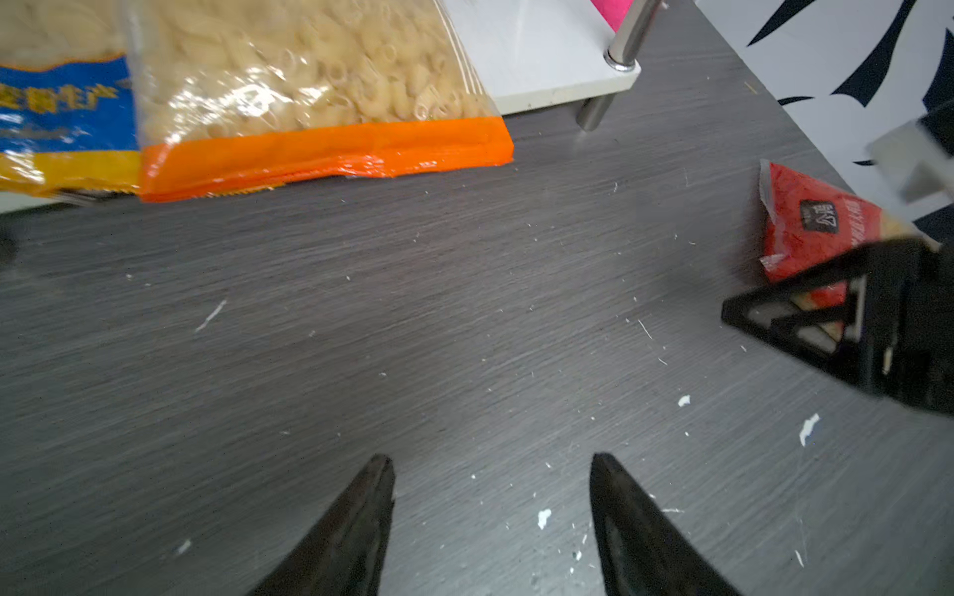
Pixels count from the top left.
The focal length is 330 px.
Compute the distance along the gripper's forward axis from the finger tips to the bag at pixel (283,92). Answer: 0.106 metres
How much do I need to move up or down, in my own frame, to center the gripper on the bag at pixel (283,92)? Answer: up 0.093 metres
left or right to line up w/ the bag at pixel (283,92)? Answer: left
